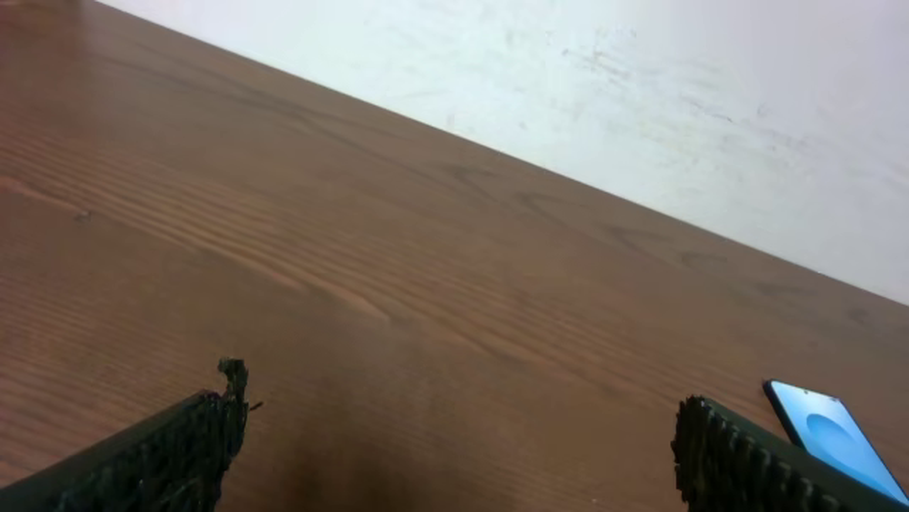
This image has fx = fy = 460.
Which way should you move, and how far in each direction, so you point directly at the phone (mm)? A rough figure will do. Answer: right 287, down 207
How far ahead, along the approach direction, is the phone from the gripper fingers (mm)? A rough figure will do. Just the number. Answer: 196
